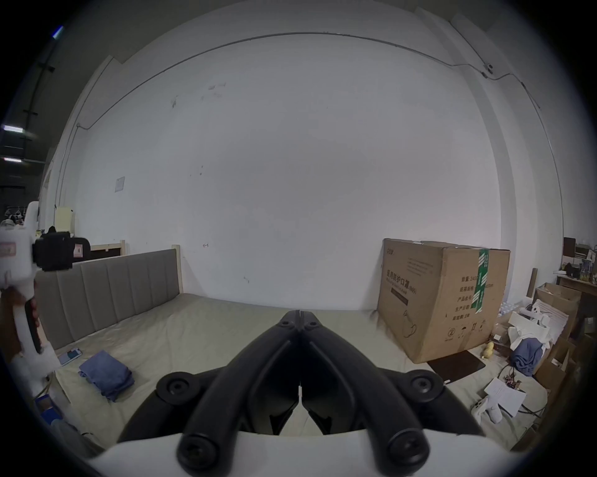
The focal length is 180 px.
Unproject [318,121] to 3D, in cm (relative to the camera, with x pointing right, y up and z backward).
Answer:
(14.5, 84.0, -108.1)

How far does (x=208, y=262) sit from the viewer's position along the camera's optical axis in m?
1.20

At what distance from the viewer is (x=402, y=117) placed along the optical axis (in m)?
1.01

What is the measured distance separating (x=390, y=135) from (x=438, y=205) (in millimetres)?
629

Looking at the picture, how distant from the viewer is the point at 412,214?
3.492ft

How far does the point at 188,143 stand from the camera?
3.835 ft

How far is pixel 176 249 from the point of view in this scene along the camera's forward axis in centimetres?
117.8

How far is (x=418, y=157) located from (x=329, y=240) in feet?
3.04

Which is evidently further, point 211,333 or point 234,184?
point 234,184

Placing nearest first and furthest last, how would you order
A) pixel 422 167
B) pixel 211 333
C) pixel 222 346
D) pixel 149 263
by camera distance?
1. pixel 222 346
2. pixel 211 333
3. pixel 149 263
4. pixel 422 167

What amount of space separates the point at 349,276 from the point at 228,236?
34.03 inches

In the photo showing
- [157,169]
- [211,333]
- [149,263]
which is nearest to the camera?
[211,333]

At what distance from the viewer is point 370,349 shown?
0.66 m

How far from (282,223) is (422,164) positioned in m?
1.12

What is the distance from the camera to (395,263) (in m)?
0.90

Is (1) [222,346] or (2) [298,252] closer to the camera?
(1) [222,346]

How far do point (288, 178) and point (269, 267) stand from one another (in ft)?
1.99

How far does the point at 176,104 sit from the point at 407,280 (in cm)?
239.8

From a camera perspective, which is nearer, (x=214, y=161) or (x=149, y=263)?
(x=149, y=263)

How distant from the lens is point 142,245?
1.25 m

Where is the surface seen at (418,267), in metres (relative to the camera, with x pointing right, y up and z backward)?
(0.521, -0.125, -0.644)

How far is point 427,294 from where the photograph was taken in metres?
0.55

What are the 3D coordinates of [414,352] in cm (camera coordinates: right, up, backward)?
(49.1, -48.2, -54.1)
